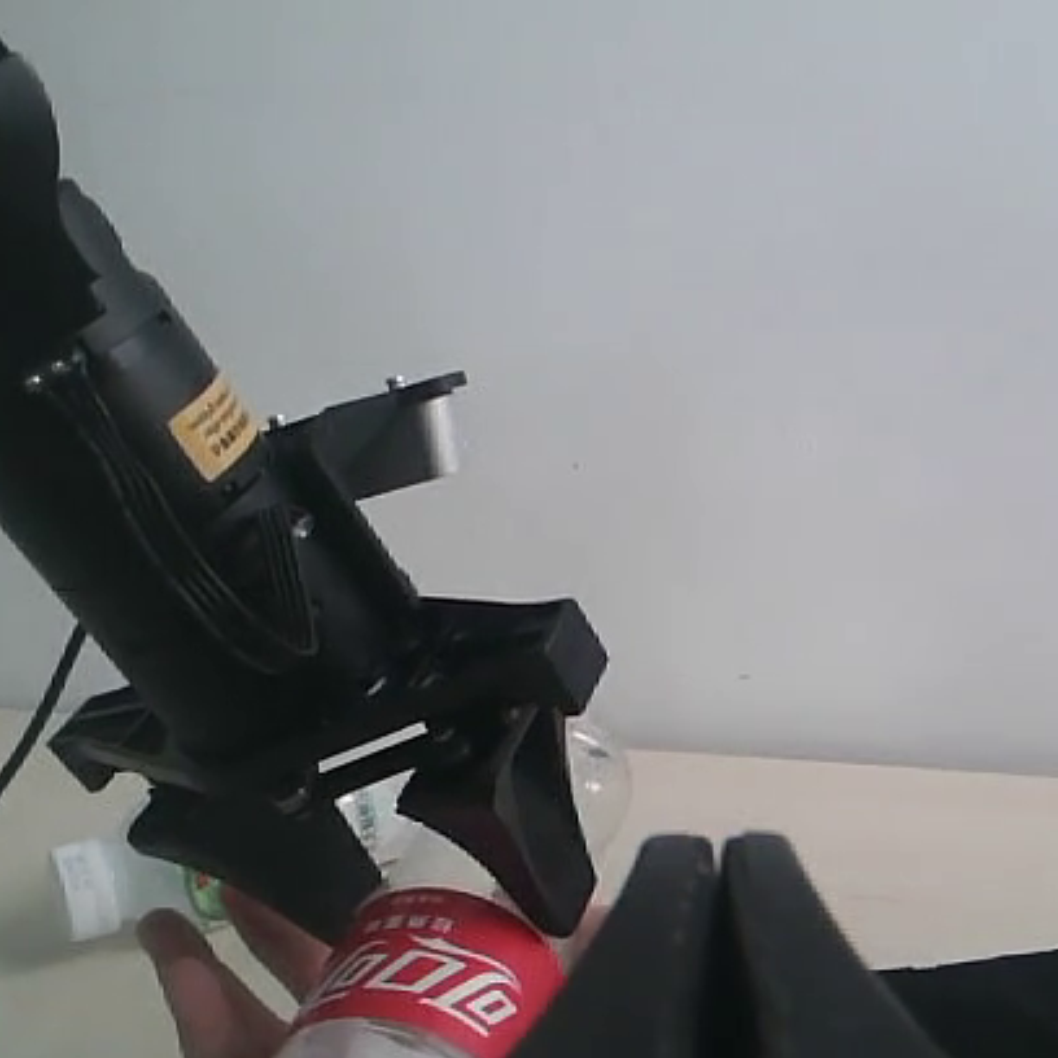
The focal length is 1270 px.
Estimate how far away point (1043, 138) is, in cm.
59.6
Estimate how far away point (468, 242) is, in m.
0.66
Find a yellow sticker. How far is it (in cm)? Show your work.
Location: (206, 418)
Endpoints: (193, 403), (239, 458)
Size in the image = sqrt((239 - 193)^2 + (458 - 403)^2) = 72 px
Physical size: about 1.5 cm
Depth = focal length * physical size / size in the image = 1270 * 1.5 / 72 = 26.5 cm
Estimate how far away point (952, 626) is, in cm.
68.9
